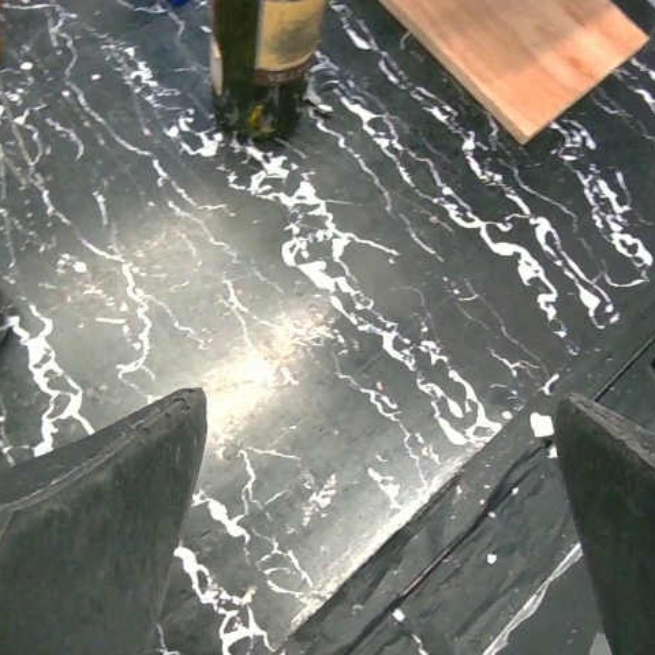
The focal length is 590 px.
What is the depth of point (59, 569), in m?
0.08
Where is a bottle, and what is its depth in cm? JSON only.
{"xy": [264, 30], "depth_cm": 37.0}
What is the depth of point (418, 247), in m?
0.49
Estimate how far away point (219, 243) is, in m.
0.44
